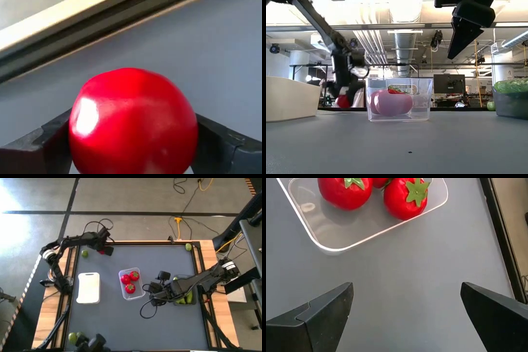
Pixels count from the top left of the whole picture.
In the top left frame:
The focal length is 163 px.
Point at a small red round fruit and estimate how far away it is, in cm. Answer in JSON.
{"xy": [132, 118], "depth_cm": 6.5}
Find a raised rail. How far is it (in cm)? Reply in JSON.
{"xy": [52, 39], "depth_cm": 13.1}
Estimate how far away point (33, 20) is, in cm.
13.6
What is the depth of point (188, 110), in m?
0.07
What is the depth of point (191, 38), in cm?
13.5
